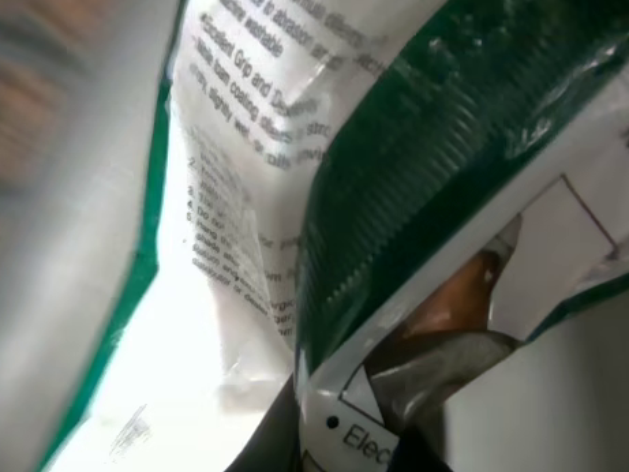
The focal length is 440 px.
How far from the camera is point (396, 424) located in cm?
6.7

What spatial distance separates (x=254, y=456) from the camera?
0.061 meters

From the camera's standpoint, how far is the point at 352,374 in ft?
0.226

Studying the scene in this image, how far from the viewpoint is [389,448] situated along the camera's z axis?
62 mm

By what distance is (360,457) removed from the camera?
63 mm
